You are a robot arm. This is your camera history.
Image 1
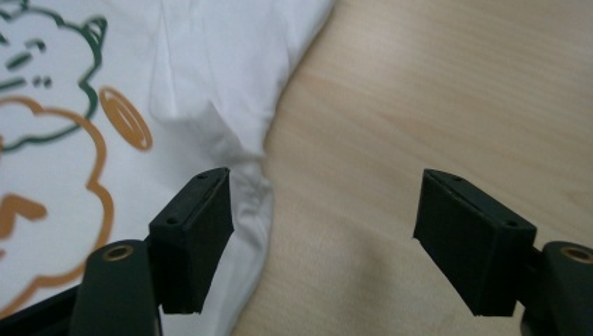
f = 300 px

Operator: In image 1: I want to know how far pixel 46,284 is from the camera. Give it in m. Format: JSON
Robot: {"value_m": 0.109}
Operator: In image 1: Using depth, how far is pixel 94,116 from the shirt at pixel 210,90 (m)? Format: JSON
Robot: {"value_m": 0.056}
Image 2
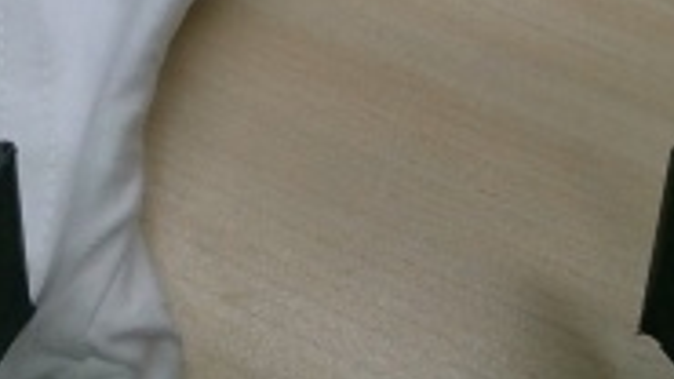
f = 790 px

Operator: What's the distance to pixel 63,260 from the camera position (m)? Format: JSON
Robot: {"value_m": 0.099}
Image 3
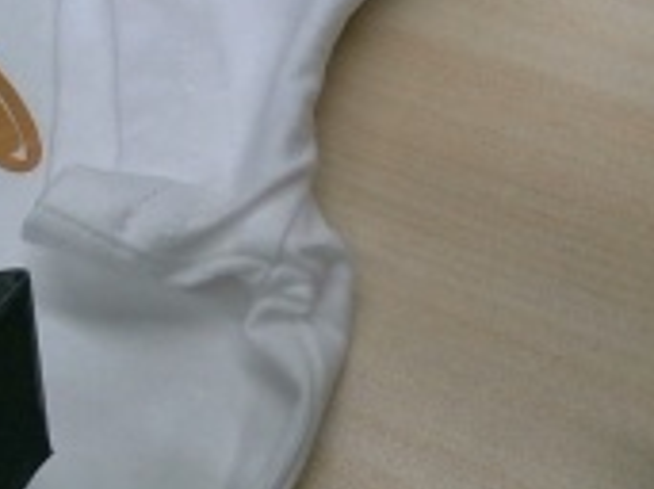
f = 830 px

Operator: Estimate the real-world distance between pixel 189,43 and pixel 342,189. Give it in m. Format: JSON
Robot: {"value_m": 0.042}
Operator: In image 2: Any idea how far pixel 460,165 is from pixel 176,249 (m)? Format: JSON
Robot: {"value_m": 0.046}
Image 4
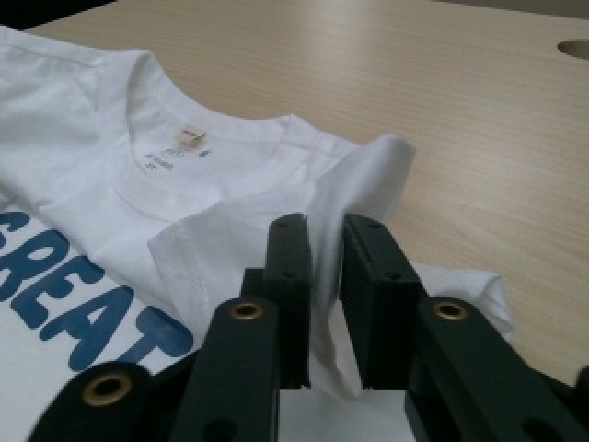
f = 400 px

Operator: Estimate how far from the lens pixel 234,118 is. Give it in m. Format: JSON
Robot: {"value_m": 0.259}
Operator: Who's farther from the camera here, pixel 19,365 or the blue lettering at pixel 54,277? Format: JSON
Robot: {"value": "blue lettering at pixel 54,277"}
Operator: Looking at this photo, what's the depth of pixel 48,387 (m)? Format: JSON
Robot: {"value_m": 0.145}
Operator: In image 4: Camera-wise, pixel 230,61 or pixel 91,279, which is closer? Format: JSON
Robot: {"value": "pixel 91,279"}
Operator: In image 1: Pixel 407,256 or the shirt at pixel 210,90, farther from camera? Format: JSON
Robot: {"value": "shirt at pixel 210,90"}
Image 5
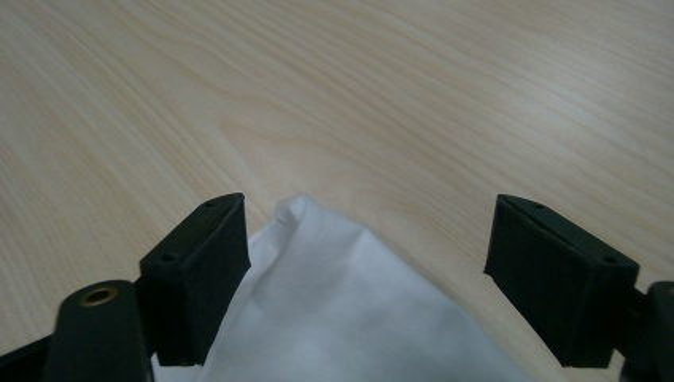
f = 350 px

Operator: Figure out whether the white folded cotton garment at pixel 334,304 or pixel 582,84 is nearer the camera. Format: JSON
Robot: {"value": "white folded cotton garment at pixel 334,304"}
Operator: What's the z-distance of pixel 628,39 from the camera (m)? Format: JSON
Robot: {"value_m": 0.199}
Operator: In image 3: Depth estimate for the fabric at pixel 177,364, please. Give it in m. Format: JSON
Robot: {"value_m": 0.124}
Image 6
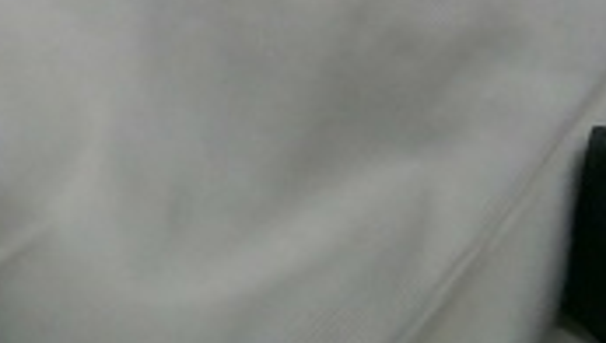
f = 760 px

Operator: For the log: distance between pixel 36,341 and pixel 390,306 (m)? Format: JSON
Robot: {"value_m": 0.040}
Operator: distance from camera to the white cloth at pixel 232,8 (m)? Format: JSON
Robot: {"value_m": 0.100}
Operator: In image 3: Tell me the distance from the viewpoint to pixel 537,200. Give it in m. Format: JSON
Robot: {"value_m": 0.141}
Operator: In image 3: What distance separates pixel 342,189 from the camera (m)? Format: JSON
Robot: {"value_m": 0.143}
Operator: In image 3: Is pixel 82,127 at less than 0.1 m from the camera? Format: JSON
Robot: {"value": false}
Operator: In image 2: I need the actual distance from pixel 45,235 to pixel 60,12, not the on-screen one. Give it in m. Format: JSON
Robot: {"value_m": 0.040}
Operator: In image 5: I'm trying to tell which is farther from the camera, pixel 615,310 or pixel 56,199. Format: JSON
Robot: {"value": "pixel 56,199"}
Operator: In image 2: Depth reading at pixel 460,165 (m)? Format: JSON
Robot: {"value_m": 0.127}
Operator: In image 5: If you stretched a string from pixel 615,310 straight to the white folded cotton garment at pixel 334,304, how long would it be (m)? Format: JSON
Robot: {"value_m": 0.081}
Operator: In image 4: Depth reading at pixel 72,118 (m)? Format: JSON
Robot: {"value_m": 0.241}
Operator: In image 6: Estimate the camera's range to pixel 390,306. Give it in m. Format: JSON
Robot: {"value_m": 0.089}
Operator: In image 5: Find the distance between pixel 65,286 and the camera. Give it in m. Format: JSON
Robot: {"value_m": 0.131}
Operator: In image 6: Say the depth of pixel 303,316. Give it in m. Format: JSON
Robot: {"value_m": 0.088}
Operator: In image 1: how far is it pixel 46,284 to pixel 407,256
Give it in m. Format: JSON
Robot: {"value_m": 0.138}
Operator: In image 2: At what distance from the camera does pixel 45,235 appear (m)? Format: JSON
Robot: {"value_m": 0.103}
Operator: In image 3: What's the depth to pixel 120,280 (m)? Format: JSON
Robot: {"value_m": 0.124}
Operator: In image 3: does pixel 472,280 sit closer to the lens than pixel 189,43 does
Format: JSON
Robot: {"value": true}
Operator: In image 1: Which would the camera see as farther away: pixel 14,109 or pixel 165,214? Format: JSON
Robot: {"value": "pixel 14,109"}
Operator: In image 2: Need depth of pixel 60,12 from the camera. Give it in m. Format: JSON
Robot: {"value_m": 0.122}
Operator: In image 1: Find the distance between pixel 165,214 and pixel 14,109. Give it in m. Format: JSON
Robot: {"value_m": 0.132}
